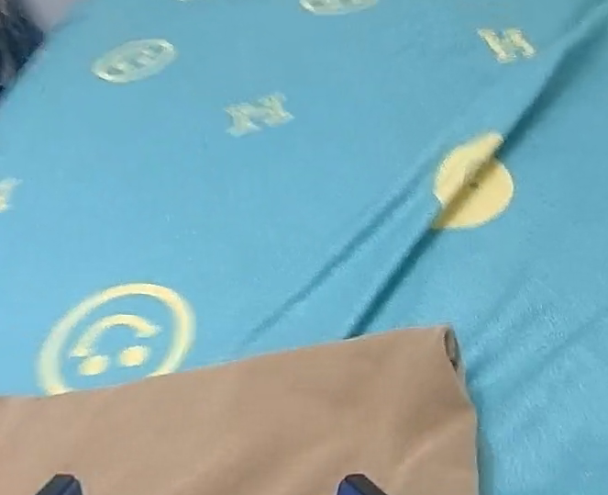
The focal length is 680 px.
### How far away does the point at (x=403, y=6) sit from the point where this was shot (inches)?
The camera is 23.2 inches from the point at (x=403, y=6).

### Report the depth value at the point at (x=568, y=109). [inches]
It's roughly 15.9 inches from the lens.

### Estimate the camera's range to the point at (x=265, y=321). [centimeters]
Looks like 30.8 centimeters.

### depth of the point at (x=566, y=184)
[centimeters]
34.5 centimeters or so.

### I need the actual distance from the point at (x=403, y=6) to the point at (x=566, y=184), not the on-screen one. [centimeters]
30.8 centimeters

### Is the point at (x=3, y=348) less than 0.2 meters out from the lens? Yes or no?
no

